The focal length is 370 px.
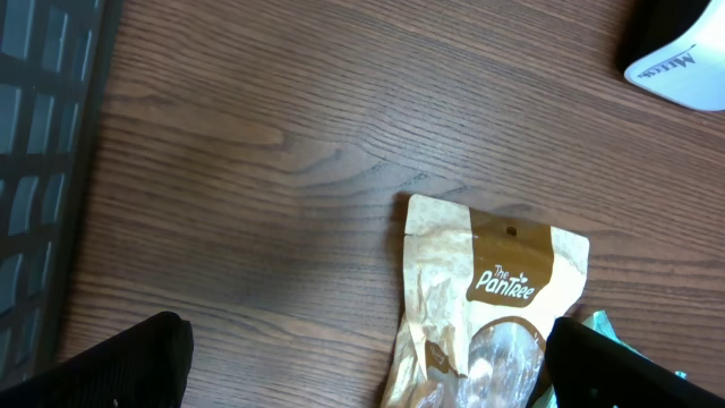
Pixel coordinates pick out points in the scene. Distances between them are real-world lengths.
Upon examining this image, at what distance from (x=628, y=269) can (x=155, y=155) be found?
0.360 meters

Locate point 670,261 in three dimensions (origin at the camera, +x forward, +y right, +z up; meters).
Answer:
(0.297, 0.250, -0.046)

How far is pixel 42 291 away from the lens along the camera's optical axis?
0.674 ft

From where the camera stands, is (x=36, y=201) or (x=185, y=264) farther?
(x=185, y=264)

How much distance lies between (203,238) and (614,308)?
32.0 cm

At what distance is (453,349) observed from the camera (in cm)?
22.9

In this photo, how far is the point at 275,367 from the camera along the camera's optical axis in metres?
0.261

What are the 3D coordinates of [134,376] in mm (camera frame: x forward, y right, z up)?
(76, -48, -36)

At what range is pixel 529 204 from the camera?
275mm

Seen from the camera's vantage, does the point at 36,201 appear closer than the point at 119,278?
Yes

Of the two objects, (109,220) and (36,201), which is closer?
(36,201)

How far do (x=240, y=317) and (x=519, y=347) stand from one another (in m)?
0.201

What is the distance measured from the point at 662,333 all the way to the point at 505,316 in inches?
6.26

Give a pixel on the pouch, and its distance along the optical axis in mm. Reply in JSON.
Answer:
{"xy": [487, 296], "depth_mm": 241}

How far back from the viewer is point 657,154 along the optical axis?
285mm

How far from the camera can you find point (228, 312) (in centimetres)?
25.2

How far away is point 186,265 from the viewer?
245mm

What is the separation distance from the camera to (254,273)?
0.252m
